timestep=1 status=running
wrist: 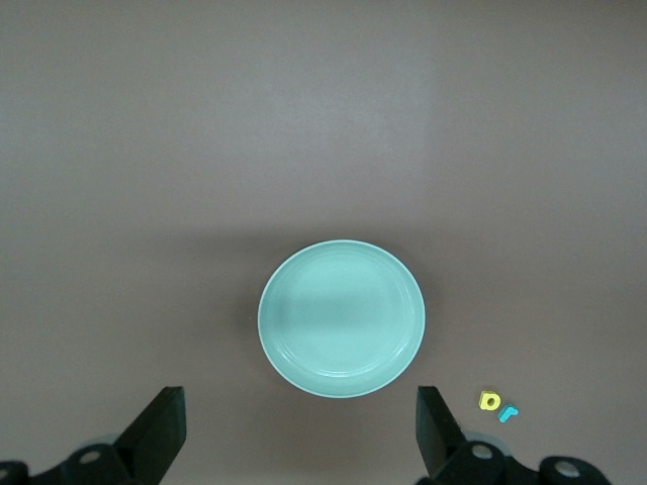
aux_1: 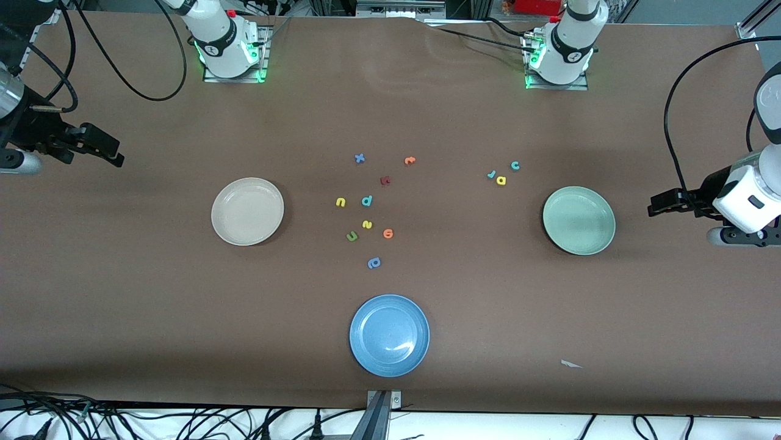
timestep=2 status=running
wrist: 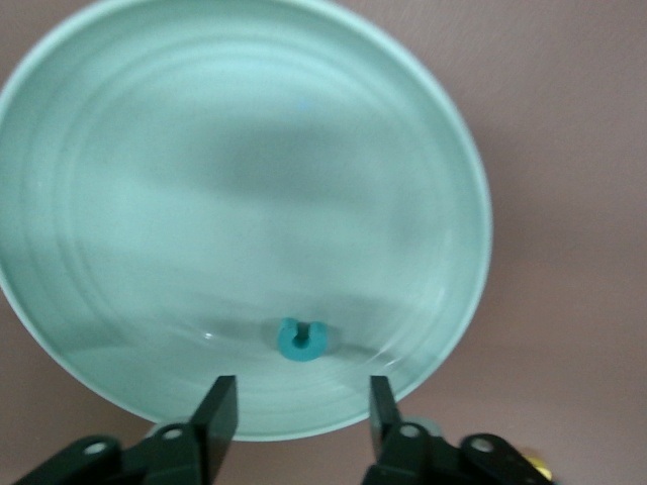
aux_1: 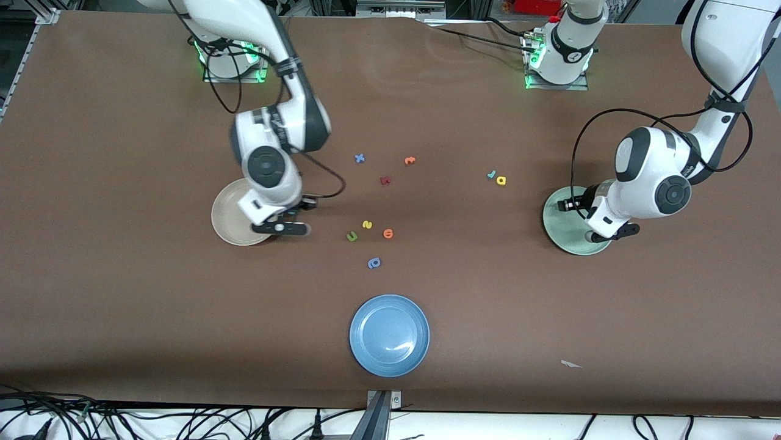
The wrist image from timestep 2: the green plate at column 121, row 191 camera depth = 17 cm.
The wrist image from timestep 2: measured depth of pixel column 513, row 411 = 23 cm.
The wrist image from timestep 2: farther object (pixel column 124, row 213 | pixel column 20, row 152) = Pixel column 124, row 213.
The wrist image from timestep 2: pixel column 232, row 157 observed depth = 16 cm.
